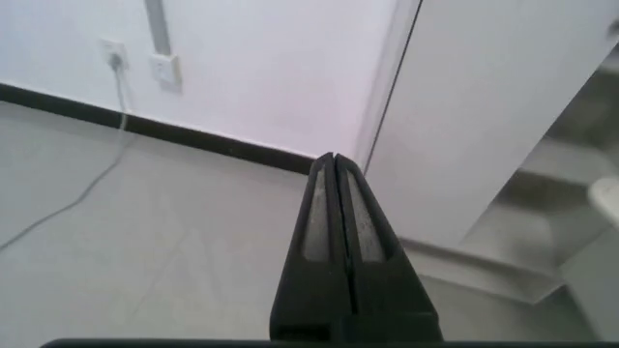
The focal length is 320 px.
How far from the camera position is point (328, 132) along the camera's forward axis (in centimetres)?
88.7

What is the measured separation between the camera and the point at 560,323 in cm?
75.9

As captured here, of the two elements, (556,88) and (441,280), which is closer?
(556,88)

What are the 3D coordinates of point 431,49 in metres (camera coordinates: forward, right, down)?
(0.427, 0.169, -0.174)

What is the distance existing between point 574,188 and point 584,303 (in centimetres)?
24.2

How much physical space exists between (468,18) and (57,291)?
36.45 inches

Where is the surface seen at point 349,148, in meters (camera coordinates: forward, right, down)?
(0.905, 0.119, -0.081)

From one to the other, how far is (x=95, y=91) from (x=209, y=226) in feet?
1.890

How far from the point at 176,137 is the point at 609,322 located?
1.161m

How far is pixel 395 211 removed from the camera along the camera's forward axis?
2.148ft

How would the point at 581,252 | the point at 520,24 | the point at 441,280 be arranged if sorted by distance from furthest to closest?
the point at 441,280
the point at 581,252
the point at 520,24

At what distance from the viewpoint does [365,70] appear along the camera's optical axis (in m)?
0.748

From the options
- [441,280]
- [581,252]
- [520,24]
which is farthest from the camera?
[441,280]

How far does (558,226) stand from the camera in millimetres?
718

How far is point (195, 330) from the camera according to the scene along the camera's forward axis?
2.149 feet

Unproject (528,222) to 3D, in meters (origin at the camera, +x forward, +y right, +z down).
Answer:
(0.772, 0.549, 0.116)

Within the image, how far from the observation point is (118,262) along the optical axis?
2.405ft

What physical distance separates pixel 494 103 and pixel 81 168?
40.81 inches

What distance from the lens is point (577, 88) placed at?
427mm

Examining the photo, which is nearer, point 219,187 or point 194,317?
point 194,317

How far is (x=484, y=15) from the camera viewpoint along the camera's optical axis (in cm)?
39.1

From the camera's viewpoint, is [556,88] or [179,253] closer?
[556,88]

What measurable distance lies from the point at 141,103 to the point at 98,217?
14.31 inches
